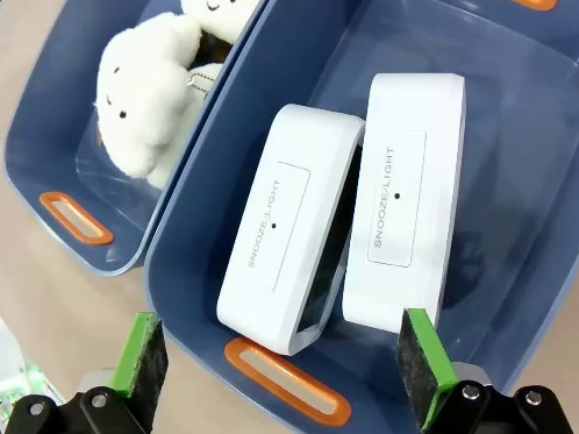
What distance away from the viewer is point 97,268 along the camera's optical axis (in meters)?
0.252

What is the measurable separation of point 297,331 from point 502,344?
0.372ft

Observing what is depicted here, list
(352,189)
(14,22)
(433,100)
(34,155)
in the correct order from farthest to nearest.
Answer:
(14,22) > (34,155) > (352,189) > (433,100)

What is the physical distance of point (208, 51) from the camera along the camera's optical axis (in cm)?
30.6

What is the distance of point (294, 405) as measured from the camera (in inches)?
8.39

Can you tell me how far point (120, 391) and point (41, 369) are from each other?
1.431 ft

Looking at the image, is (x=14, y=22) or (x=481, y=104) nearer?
(x=481, y=104)

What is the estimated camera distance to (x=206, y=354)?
0.226m

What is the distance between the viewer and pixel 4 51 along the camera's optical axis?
0.489 metres

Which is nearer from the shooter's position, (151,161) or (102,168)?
(151,161)

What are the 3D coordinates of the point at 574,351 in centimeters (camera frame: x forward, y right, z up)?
(22.5, 18.9, -9.2)

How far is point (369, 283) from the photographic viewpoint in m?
0.198

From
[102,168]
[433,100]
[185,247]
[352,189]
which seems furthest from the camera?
[102,168]

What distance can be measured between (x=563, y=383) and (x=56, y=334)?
18.90 inches

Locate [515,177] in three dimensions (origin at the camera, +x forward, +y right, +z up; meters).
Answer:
(0.240, 0.143, 0.025)

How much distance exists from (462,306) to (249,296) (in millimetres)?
135

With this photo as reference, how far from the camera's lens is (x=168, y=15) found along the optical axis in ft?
0.954

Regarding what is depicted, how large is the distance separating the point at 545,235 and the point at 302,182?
0.148m

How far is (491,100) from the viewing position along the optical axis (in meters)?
0.247

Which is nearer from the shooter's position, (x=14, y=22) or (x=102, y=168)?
(x=102, y=168)

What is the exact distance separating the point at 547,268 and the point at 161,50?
0.880 ft

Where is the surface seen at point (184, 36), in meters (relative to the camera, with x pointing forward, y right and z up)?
(0.278, -0.077, 0.129)

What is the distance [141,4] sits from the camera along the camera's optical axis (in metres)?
0.352
